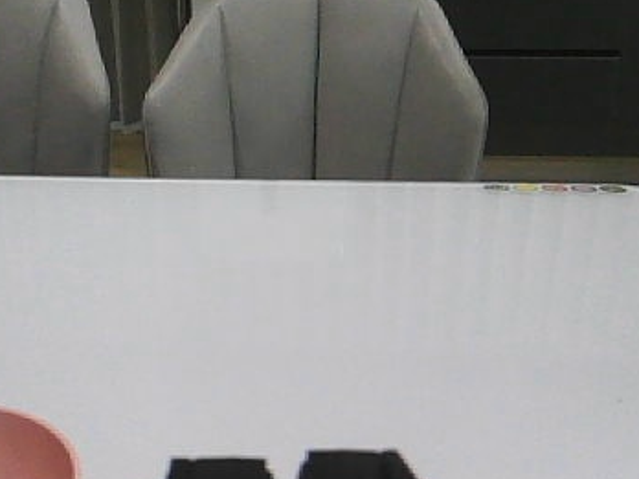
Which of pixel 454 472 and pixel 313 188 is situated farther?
pixel 313 188

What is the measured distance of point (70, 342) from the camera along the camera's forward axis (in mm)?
579

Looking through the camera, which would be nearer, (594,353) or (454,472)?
(454,472)

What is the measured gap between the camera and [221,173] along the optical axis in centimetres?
131.0

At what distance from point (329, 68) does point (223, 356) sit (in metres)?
0.842

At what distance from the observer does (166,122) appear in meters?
1.246

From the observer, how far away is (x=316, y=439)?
483mm

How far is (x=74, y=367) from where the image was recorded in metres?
0.548

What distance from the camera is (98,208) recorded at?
833mm

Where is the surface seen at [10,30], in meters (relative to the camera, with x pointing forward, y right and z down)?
(1.351, -0.464, -0.314)

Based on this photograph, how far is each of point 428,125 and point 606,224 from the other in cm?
48.3

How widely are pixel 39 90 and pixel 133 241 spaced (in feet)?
2.211

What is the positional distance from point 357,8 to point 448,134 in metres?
0.243

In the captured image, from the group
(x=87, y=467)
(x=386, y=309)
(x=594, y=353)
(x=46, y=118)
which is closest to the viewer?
(x=87, y=467)

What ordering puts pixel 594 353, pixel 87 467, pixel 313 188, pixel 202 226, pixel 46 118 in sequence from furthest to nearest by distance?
pixel 46 118
pixel 313 188
pixel 202 226
pixel 594 353
pixel 87 467

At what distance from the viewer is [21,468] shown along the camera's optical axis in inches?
15.27

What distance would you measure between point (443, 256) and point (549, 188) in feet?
0.766

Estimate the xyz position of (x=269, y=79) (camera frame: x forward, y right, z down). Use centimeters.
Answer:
(133.2, -7.4, -23.3)

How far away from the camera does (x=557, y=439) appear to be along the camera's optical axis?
49.2 centimetres

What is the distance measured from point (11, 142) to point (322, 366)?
3.158ft

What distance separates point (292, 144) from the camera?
1.351m

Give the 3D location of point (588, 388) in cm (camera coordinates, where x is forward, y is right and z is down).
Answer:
(54.7, 15.9, 8.9)

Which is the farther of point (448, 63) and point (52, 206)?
point (448, 63)
